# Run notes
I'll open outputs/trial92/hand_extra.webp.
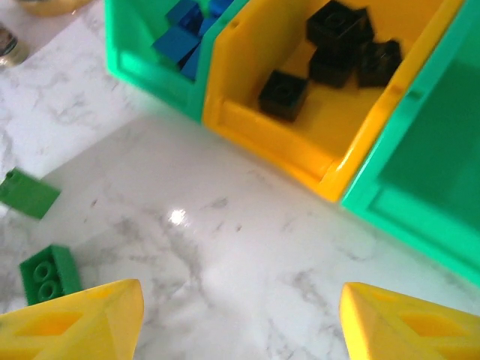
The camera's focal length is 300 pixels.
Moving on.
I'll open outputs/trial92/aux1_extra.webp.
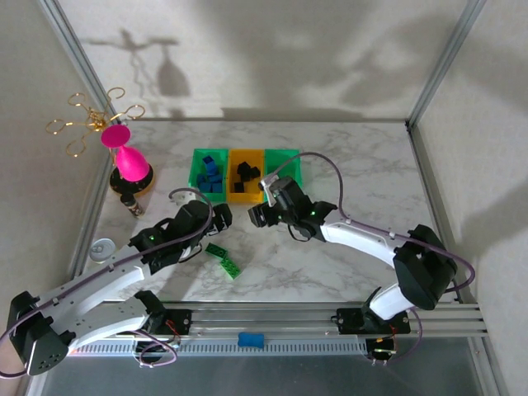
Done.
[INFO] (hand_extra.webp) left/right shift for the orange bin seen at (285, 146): right by 3 cm
